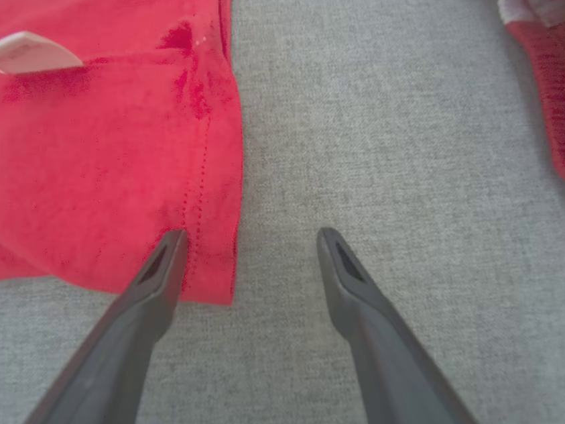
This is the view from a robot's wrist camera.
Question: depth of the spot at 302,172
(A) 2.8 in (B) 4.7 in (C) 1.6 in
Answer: (B) 4.7 in

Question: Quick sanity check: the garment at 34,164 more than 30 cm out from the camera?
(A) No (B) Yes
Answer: (A) No

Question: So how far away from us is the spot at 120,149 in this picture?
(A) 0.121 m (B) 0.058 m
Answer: (A) 0.121 m

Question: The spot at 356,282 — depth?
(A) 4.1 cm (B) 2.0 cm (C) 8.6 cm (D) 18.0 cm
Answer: (C) 8.6 cm

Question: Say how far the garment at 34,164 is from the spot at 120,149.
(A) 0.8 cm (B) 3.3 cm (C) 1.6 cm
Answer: (B) 3.3 cm

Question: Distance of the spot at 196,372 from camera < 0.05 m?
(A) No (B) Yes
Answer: (A) No

